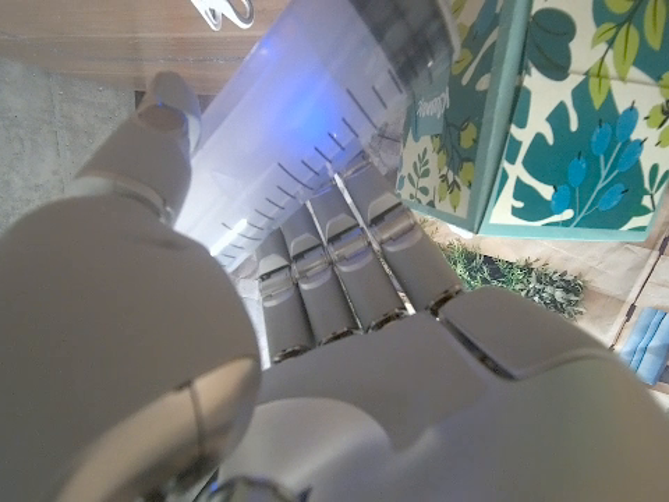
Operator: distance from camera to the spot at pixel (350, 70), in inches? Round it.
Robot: 3 inches
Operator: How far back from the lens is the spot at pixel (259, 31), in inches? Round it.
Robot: 12 inches
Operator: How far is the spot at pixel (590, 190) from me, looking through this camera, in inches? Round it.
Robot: 6 inches
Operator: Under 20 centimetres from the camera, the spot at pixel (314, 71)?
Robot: yep
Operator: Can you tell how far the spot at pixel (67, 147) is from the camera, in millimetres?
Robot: 703 millimetres
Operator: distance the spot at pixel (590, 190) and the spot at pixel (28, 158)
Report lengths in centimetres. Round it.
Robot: 91 centimetres
